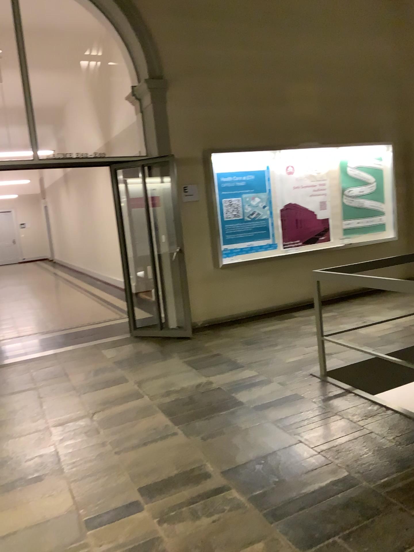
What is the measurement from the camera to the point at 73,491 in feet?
8.25

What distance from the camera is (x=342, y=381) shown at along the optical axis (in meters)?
3.68

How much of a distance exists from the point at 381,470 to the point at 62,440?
202 centimetres

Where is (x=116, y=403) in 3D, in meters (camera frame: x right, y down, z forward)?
(-0.71, 1.06, 3.65)

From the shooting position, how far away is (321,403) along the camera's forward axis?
3324mm

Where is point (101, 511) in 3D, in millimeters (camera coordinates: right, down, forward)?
(-532, 1224, 2330)

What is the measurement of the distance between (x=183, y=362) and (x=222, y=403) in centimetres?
107

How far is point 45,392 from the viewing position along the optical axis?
3998 mm

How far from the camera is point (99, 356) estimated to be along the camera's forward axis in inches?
192

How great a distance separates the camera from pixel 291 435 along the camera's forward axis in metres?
2.90

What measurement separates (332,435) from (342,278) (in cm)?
128

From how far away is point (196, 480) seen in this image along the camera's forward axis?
2.51m

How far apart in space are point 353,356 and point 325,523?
2.40 meters

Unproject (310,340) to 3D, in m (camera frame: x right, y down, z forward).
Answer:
(1.10, 0.75, 4.84)

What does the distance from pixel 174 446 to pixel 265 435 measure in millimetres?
581

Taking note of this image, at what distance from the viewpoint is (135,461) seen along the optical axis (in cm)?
277

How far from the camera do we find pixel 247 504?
2.27 m
